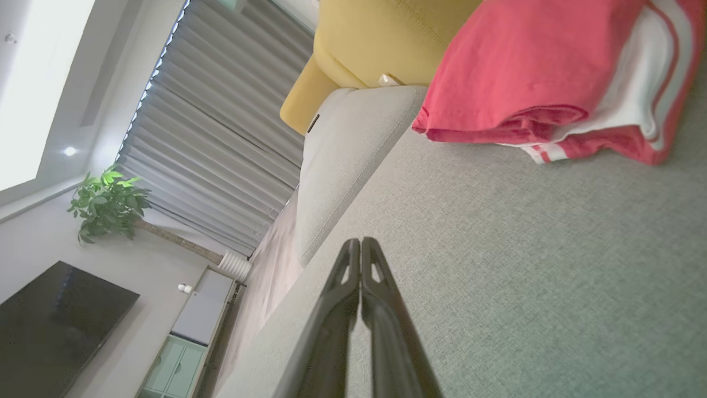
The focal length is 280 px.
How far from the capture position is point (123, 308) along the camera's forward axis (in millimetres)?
2305

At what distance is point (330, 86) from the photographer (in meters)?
2.77

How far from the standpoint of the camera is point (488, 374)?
0.470 feet

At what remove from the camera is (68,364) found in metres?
1.74

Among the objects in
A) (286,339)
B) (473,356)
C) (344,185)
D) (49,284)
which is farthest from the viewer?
(49,284)

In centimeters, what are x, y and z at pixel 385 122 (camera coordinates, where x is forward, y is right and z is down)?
(67.6, 7.5, -17.7)

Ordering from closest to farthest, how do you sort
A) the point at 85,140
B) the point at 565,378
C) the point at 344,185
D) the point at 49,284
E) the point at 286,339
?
the point at 565,378 → the point at 286,339 → the point at 344,185 → the point at 49,284 → the point at 85,140

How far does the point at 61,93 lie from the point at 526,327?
11.580 feet

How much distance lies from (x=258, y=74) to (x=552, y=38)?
12.644 ft

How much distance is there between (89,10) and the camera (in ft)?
7.16

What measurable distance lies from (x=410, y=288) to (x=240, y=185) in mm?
4049

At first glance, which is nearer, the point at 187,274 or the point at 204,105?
the point at 187,274

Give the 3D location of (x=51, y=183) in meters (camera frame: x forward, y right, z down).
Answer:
(2.729, -3.002, -0.161)

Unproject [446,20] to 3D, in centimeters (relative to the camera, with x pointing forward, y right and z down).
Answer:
(52.6, 16.8, -31.9)

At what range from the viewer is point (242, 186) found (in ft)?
12.94

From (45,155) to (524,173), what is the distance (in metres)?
3.73

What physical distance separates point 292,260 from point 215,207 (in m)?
2.40

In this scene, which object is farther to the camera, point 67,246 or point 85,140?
point 85,140

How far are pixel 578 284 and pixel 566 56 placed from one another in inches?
4.81

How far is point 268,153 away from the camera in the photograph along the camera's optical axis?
3.85 meters

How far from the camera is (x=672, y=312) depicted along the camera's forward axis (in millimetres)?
102

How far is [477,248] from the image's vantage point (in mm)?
191

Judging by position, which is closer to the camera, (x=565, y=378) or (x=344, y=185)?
(x=565, y=378)
